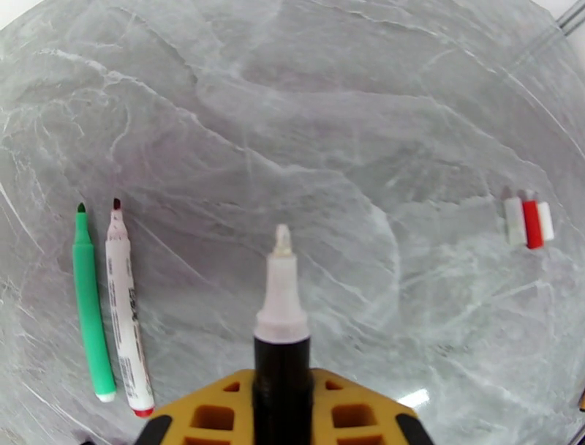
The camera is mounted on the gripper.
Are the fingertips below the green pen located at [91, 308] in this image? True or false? True.
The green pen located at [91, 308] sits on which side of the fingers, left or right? left
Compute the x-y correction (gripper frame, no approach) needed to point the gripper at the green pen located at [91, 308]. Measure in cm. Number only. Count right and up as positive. [-11.6, -2.3]
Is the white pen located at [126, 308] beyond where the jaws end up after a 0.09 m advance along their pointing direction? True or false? False.
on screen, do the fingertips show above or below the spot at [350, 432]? Above.
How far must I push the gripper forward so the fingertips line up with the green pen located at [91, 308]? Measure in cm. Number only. 5.3
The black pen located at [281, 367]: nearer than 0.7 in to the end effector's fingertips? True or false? False.
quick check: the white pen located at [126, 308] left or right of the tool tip left
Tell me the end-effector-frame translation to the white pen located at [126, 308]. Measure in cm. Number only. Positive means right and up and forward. [-8.9, -2.1, 5.4]
